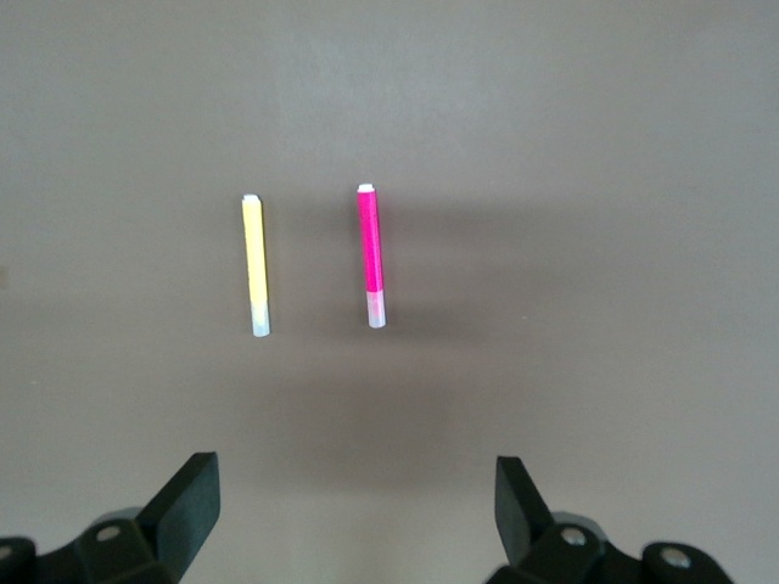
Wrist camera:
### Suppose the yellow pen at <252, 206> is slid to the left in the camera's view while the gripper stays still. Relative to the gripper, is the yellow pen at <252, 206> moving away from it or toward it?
Away from it

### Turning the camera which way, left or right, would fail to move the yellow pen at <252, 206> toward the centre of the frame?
Right

